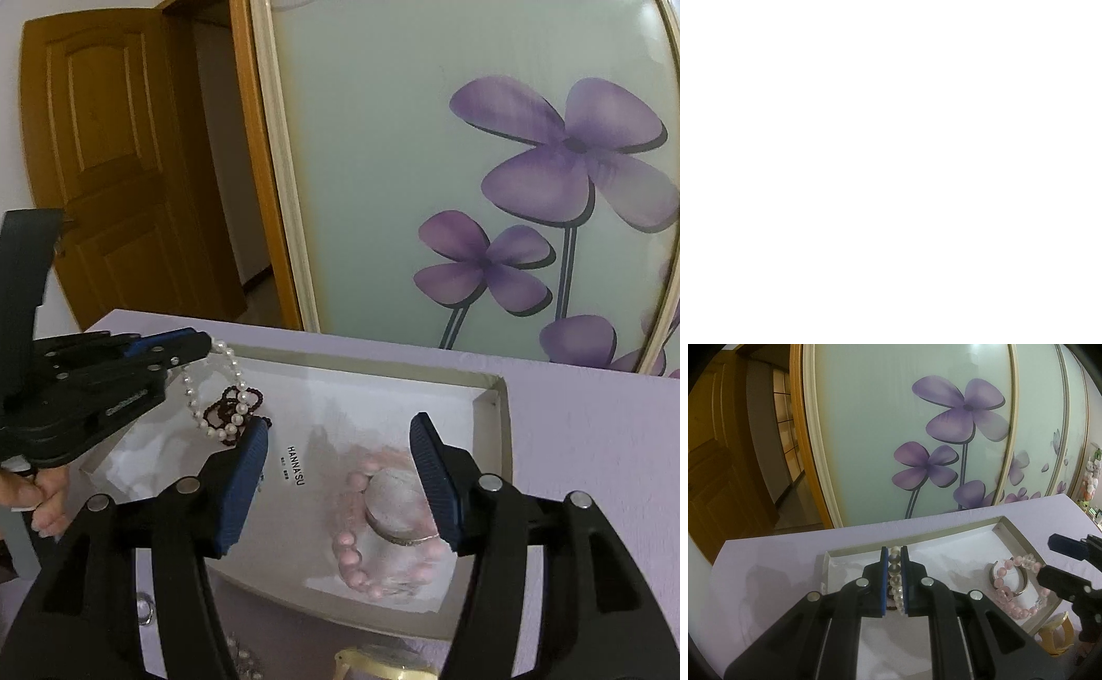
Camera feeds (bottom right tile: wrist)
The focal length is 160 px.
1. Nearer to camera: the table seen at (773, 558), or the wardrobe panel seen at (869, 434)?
the table
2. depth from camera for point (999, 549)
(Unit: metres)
roughly 0.212 m
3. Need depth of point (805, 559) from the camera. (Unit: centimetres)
roughly 21.4 cm
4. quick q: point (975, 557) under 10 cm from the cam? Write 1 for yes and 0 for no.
0
